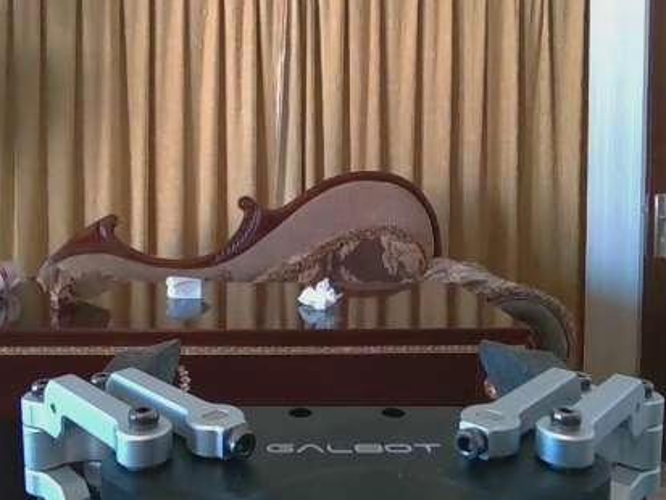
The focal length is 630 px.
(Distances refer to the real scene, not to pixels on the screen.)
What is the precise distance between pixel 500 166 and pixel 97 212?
2.043 metres

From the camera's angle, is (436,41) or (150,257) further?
(436,41)

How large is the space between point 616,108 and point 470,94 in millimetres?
787

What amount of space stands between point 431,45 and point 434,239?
1109 millimetres

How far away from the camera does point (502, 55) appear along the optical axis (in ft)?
10.549

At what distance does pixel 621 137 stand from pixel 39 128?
2652 mm

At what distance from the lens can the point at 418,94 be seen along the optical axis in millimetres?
3218

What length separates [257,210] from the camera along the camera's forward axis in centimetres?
263.7

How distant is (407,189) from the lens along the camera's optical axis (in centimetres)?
265.0

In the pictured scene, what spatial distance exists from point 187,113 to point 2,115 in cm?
90.3

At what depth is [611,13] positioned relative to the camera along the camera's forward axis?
8.692ft

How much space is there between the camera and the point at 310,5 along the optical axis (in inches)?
121.60

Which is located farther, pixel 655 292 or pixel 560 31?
pixel 560 31

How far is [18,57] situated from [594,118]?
8.921 feet

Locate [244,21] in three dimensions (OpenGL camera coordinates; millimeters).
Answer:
(-435, 1125, -3022)

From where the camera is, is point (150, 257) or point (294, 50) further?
point (294, 50)

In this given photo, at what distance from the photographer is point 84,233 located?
255.2 centimetres

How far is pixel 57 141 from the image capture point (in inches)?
118.77

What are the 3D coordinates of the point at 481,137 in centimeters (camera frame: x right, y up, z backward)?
(76.1, 58.0, -325.4)

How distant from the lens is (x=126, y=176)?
308.3 centimetres

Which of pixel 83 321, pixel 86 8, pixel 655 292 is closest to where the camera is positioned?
pixel 83 321

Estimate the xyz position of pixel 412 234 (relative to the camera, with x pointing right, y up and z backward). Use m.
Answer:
(0.304, 0.063, -2.461)

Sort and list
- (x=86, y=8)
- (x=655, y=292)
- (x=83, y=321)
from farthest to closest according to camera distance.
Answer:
(x=86, y=8) → (x=655, y=292) → (x=83, y=321)
